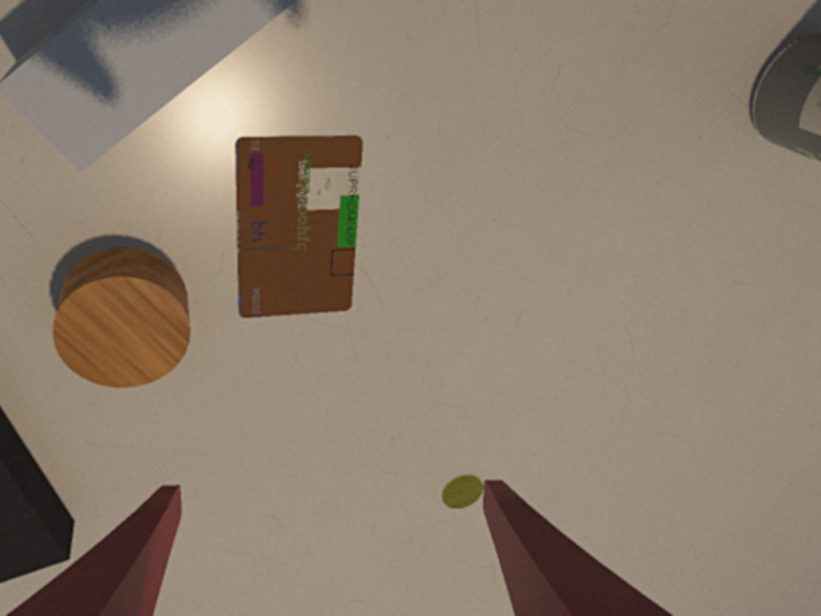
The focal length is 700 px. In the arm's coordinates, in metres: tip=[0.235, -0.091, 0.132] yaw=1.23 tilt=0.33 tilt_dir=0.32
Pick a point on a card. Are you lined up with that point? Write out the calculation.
Card: pixel (297, 223)
Going straight down, the gripper lands at: (238, 169)
Error right in the image ≈ 0.023 m
Error up in the image ≈ -0.027 m
Image right, in the arm's axes = (cos(yaw), sin(yaw)) = (cos(1.23), sin(1.23)) = (0.334, 0.942)
Image up, in the arm's axes = (-sin(yaw), cos(yaw)) = (-0.942, 0.334)
Move = error right × image right + error up × image up = 0.023 × (0.334, 0.942) + (-0.027) × (-0.942, 0.334) = (0.033, 0.013) m
Goal = tip + move = (0.235, -0.091) + (0.033, 0.013) = (0.268, -0.078) m
Length of the move = √(0.033² + 0.013²) = 0.035 m
Lined up (within 0.02 m)? 0.035 ≥ 0.02, so no
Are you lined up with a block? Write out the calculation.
Block: pixel (138, 51)
Going straight down, the gripper lands at: (238, 169)
Error right in the image ≈ -0.032 m
Error up in the image ≈ 0.055 m
Image right, in the arm's axes = (cos(yaw), sin(yaw)) = (cos(1.23), sin(1.23)) = (0.334, 0.942)
Image up, in the arm's axes = (-sin(yaw), cos(yaw)) = (-0.942, 0.334)
Move = error right × image right + error up × image up = -0.032 × (0.334, 0.942) + 0.055 × (-0.942, 0.334) = (-0.062, -0.012) m
Goal = tip + move = (0.235, -0.091) + (-0.062, -0.012) = (0.173, -0.103) m
Length of the move = √((-0.062)² + (-0.012)²) = 0.063 m
Lined up (within 0.02 m)? 0.063 ≥ 0.02, so no
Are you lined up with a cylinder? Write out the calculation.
Cylinder: pixel (122, 318)
Going straight down, the gripper lands at: (238, 169)
Error right in the image ≈ -0.053 m
Error up in the image ≈ -0.051 m
Image right, in the arm's axes = (cos(yaw), sin(yaw)) = (cos(1.23), sin(1.23)) = (0.334, 0.942)
Image up, in the arm's axes = (-sin(yaw), cos(yaw)) = (-0.942, 0.334)
Move = error right × image right + error up × image up = -0.053 × (0.334, 0.942) + (-0.051) × (-0.942, 0.334) = (0.030, -0.067) m
Goal = tip + move = (0.235, -0.091) + (0.030, -0.067) = (0.265, -0.158) m
Length of the move = √(0.030² + (-0.067)²) = 0.073 m
Lined up (within 0.02 m)? 0.073 ≥ 0.02, so no
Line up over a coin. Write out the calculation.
Coin: pixel (462, 491)
Going straight down, the gripper lands at: (238, 169)
Error right in the image ≈ 0.118 m
Error up in the image ≈ -0.211 m
Image right, in the arm's axes = (cos(yaw), sin(yaw)) = (cos(1.23), sin(1.23)) = (0.334, 0.942)
Image up, in the arm's axes = (-sin(yaw), cos(yaw)) = (-0.942, 0.334)
Move = error right × image right + error up × image up = 0.118 × (0.334, 0.942) + (-0.211) × (-0.942, 0.334) = (0.238, 0.041) m
Goal = tip + move = (0.235, -0.091) + (0.238, 0.041) = (0.473, -0.050) m
Length of the move = √(0.238² + 0.041²) = 0.242 m
Lined up before the move (within 0.02 m)? 0.242 ≥ 0.02, so no
